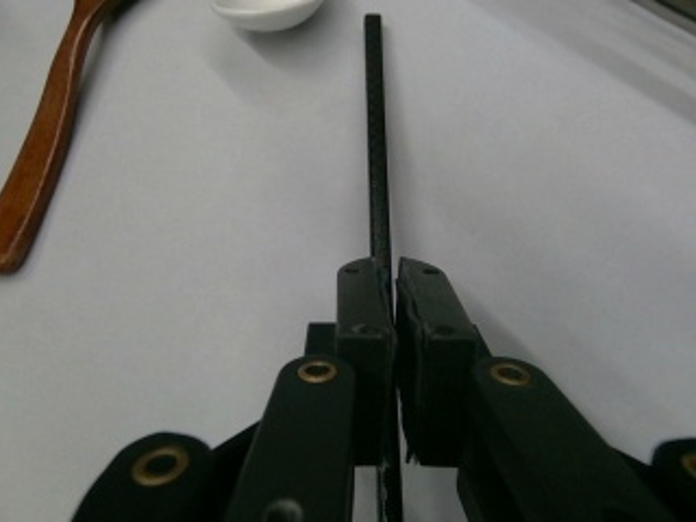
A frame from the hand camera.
camera to pixel [90, 379] distance pls
No need to be exact. around 127 mm
Which one is more in the foreground, pixel [657, 423] or pixel [575, 85]? pixel [657, 423]
What is the distance between the camera and pixel [38, 342]? No need to be exact. around 134 mm
Need to know the nearer one: pixel [48, 416] or pixel [412, 359]. pixel [412, 359]
